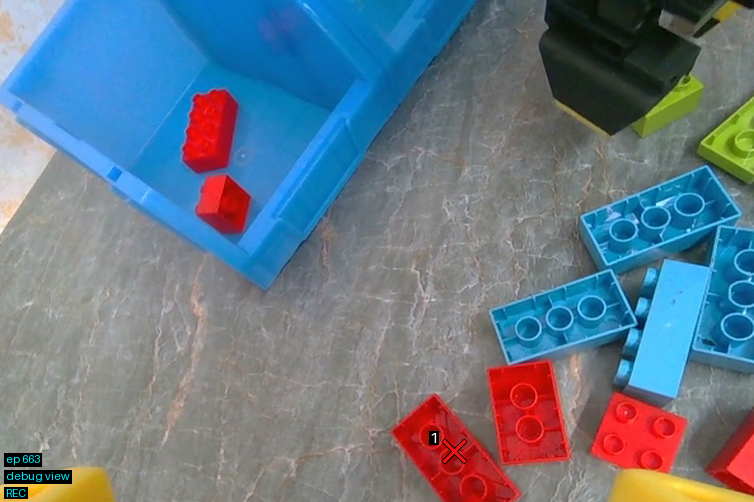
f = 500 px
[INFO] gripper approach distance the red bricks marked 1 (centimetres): 12.9
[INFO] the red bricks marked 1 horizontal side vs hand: right
